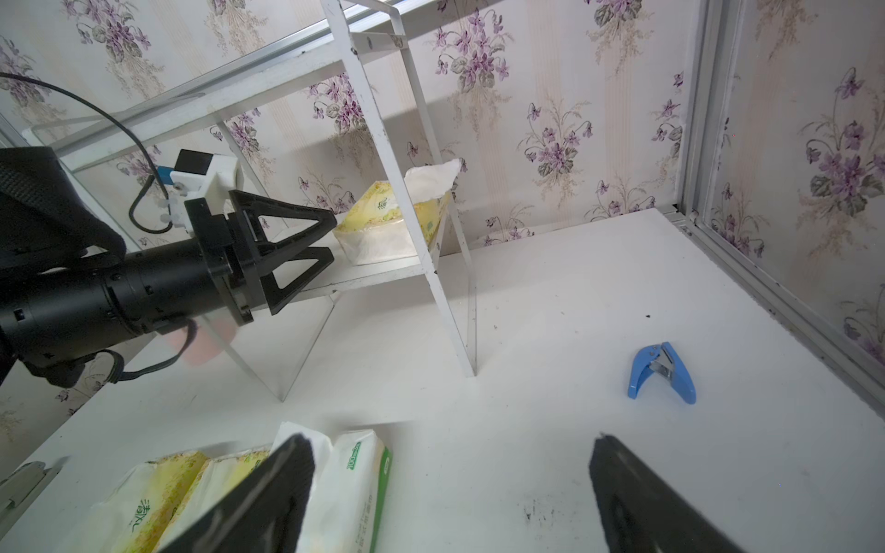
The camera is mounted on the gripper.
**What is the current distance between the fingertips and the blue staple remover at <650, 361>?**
11.7 in

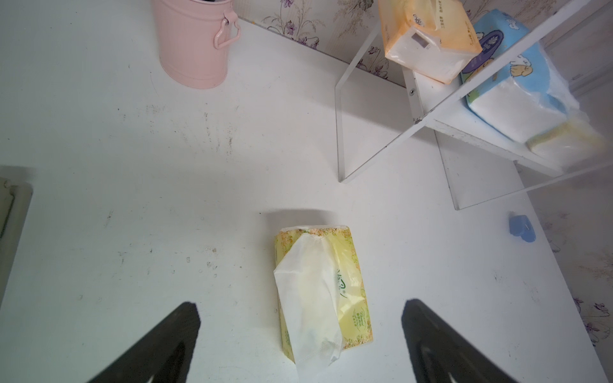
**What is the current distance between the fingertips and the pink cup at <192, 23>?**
11.5 in

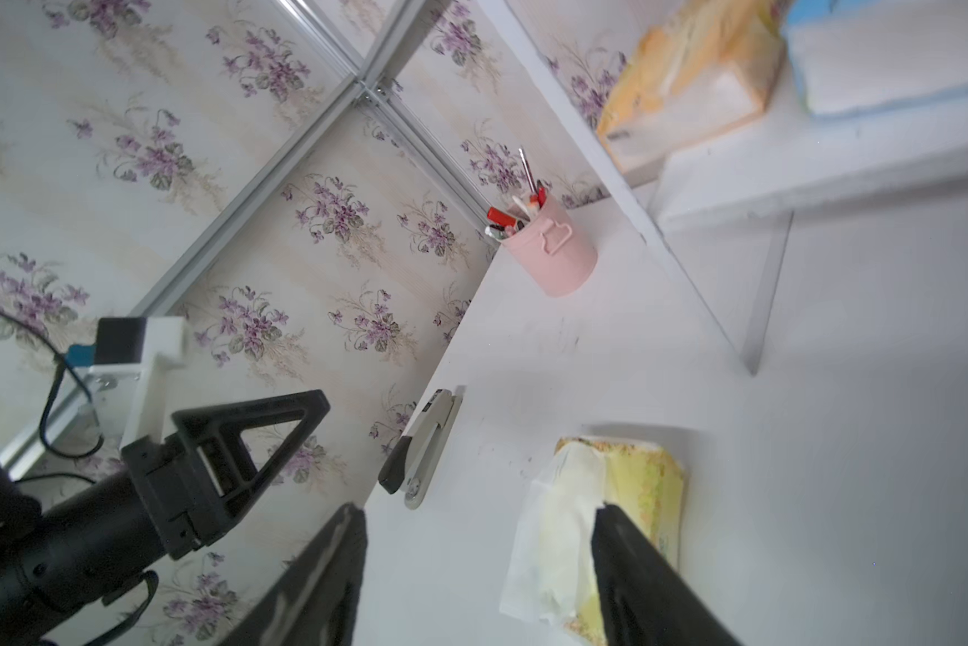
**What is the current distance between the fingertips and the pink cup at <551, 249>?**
16.9 in

